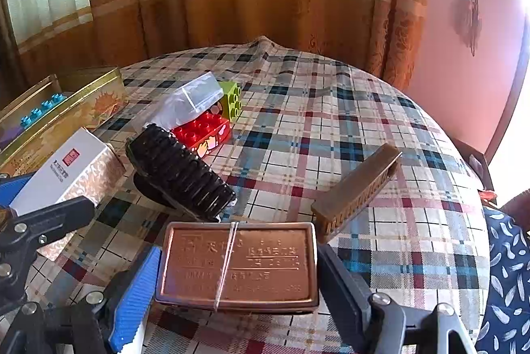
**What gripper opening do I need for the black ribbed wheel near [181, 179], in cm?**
Close to 3 centimeters.

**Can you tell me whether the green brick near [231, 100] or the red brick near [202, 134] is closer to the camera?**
The red brick is closest.

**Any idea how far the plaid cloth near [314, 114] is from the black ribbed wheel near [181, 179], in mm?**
Estimated: 164 millimeters.

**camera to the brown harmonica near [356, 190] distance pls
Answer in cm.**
Estimated at 13 centimeters.

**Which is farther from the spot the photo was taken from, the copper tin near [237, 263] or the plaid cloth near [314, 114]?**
The plaid cloth is further.

